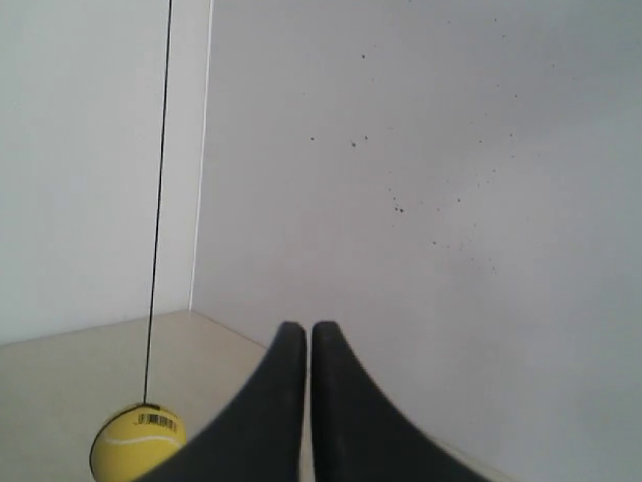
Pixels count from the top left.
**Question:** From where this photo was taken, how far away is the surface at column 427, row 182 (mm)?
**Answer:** Approximately 724 millimetres.

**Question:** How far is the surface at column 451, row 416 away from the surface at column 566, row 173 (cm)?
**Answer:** Approximately 36.8 centimetres.

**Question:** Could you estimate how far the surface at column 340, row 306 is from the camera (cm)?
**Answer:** Approximately 85.4 centimetres.

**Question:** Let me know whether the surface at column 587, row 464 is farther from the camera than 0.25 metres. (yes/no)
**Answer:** Yes.

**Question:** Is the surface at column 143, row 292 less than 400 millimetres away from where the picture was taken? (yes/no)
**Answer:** No.

